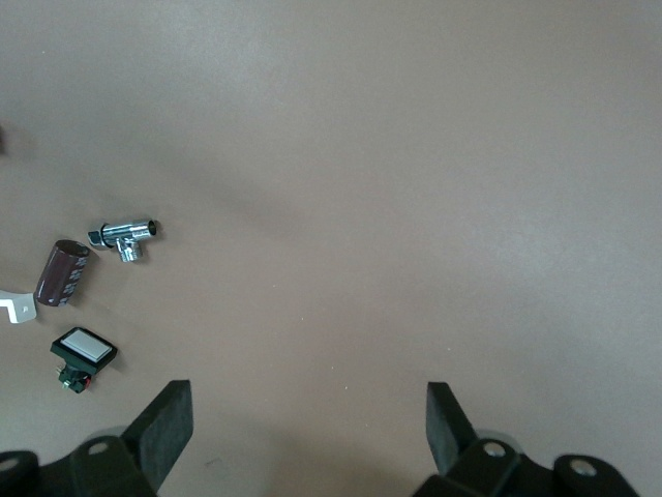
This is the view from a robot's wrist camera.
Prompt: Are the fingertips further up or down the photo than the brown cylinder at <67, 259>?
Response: down

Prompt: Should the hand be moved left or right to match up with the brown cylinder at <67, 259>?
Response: left

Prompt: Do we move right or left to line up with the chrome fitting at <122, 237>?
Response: left

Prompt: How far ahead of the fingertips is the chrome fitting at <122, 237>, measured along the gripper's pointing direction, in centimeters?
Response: 21.3 cm

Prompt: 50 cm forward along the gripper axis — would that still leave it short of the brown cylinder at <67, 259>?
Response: no

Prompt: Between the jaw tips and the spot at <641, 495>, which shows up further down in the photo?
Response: the spot at <641, 495>

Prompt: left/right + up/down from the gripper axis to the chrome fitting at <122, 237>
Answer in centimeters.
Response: left: 18.7 cm; up: 5.8 cm

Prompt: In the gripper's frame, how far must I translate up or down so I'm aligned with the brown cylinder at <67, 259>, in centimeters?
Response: up: 3.8 cm

